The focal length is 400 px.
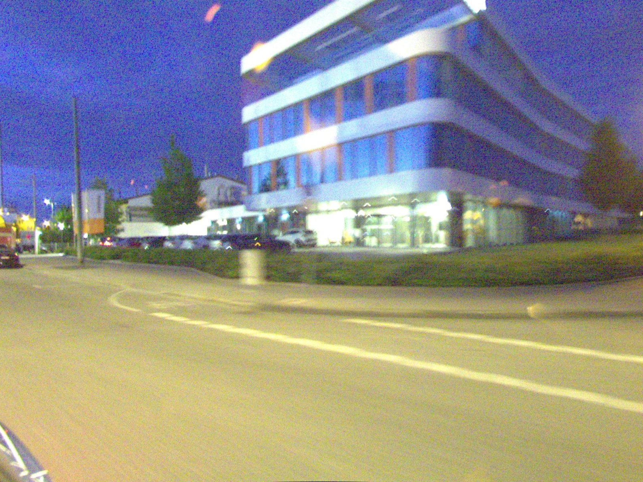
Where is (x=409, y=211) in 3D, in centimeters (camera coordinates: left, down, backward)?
(-641, -210, -2906)

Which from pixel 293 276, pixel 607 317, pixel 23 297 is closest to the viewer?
pixel 607 317

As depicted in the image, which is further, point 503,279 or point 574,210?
point 574,210

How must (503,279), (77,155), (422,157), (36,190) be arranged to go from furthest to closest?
1. (36,190)
2. (77,155)
3. (422,157)
4. (503,279)

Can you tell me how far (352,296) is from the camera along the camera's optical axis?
10201 mm

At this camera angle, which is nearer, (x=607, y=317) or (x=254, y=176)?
(x=607, y=317)

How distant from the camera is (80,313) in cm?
977

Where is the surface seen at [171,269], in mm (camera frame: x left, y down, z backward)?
(8140, 1510, -21888)

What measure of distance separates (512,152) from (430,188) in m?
13.1

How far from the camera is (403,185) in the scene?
21540 millimetres

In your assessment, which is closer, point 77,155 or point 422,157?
point 422,157

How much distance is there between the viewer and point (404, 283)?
35.1 feet

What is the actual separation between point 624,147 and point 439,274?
23.8 meters

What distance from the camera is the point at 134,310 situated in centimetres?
1019

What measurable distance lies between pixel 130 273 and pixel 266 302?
15274 millimetres

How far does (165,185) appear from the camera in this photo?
98.2 ft

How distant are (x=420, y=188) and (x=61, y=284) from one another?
60.2 ft

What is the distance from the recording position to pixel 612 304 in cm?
774

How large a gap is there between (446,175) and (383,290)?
1214 cm

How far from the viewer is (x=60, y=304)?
11.4 m

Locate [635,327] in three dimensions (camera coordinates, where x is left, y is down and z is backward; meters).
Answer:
(-5.08, 1.36, -6.44)

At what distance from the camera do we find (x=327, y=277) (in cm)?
1234

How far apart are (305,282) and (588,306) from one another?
716 centimetres
